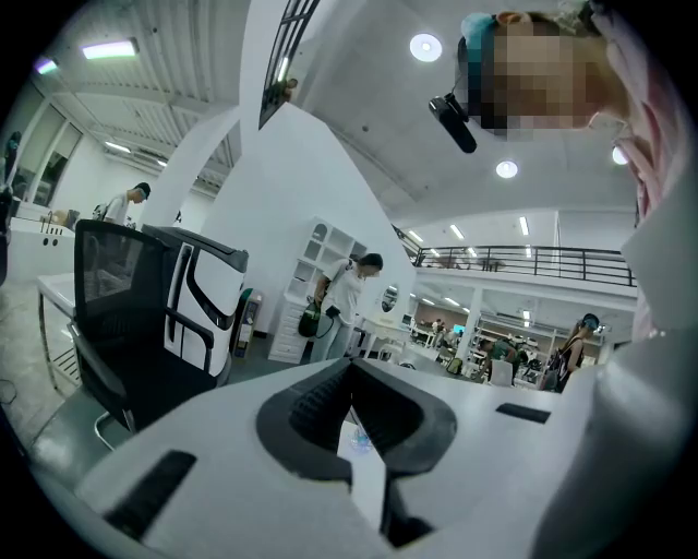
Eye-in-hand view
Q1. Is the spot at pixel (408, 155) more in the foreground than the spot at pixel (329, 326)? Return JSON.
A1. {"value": false}

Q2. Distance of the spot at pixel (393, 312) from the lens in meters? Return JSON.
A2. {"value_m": 3.33}

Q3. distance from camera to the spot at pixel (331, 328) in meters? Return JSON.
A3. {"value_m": 1.58}

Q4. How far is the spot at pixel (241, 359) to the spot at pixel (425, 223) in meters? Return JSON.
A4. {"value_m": 6.68}

